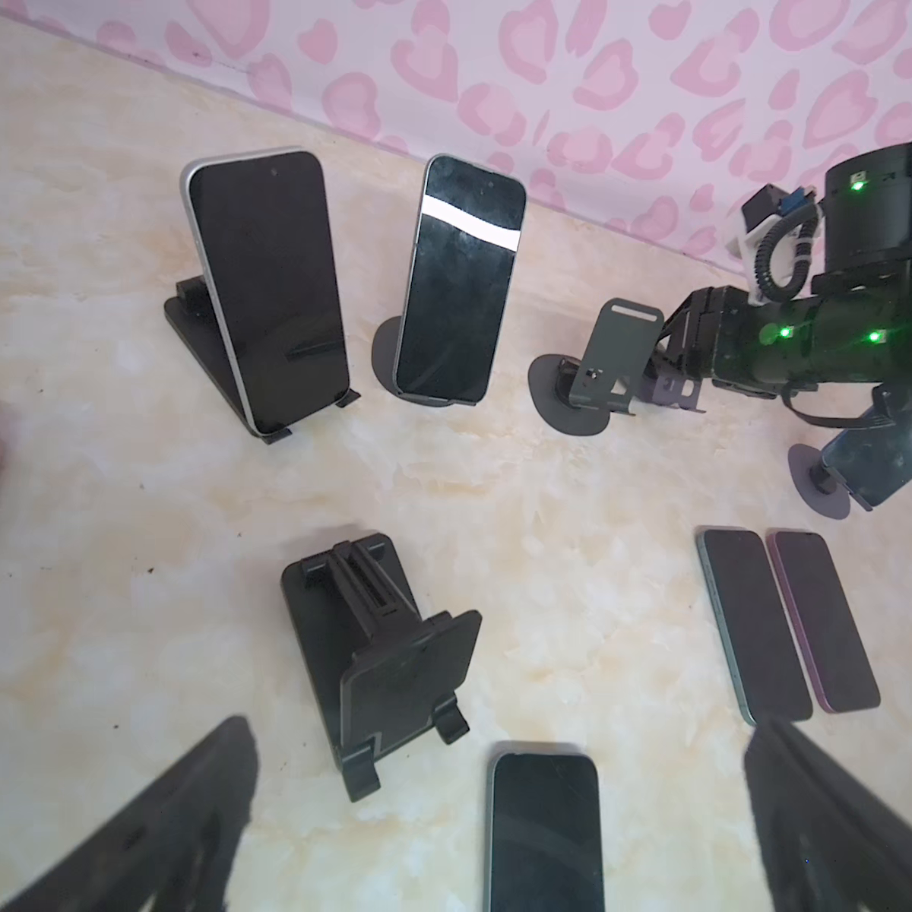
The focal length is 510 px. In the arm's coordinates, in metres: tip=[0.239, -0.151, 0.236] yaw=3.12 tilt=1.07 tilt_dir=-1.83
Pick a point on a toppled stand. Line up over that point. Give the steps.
Toppled stand: at (374, 656)
Where the gripper would land: (324, 780)
Offset right in the image ≈ 0.000 m
Offset up in the image ≈ 0.041 m
Image right, in the arm's axes = (cos(yaw), sin(yaw)) = (cos(3.12), sin(3.12)) = (-1.000, 0.022)
Image up, in the arm's axes = (-sin(yaw), cos(yaw)) = (-0.022, -1.000)
Move = offset right × image right + offset up × image up = 0.000 × (-1.000, 0.022) + 0.041 × (-0.022, -1.000) = (-0.001, -0.041) m
Target = tip + move = (0.239, -0.151) + (-0.001, -0.041) = (0.238, -0.192) m
Distance to move = √((-0.001)² + (-0.041)²) = 0.041 m
Lined up to begin with (within 0.02 m)? 0.041 ≥ 0.02, so no
